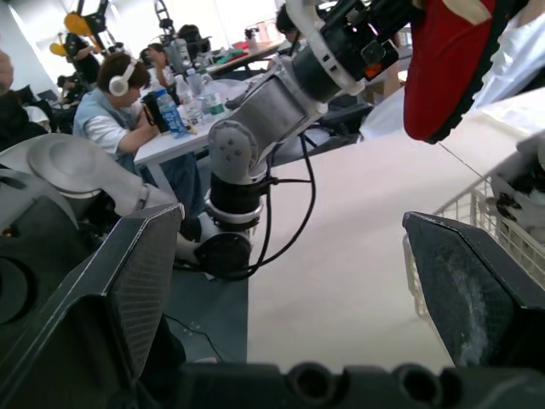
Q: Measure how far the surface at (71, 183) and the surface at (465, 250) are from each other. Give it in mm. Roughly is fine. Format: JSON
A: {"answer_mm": 310}
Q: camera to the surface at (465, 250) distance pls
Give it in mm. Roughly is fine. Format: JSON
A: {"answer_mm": 72}
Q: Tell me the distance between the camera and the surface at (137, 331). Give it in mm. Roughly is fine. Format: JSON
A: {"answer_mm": 69}
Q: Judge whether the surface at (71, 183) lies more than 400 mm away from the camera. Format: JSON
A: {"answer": false}
